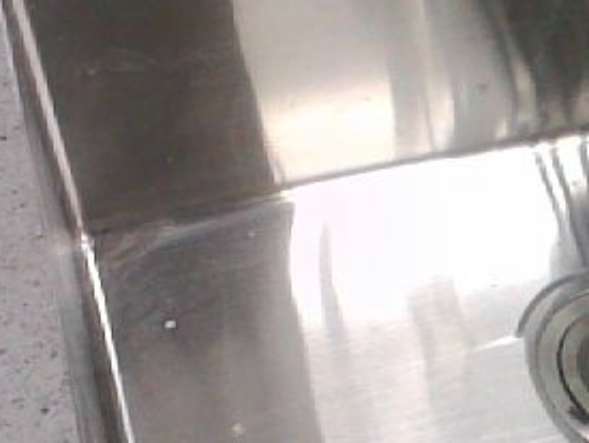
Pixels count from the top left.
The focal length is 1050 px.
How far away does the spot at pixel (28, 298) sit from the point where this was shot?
34.2 centimetres.
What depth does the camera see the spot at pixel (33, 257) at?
35.1 centimetres.
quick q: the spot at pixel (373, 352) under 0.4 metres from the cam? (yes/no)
No.
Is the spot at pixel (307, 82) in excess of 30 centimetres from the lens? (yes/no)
Yes.
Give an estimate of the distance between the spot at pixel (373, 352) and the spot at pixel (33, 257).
25.6 centimetres.
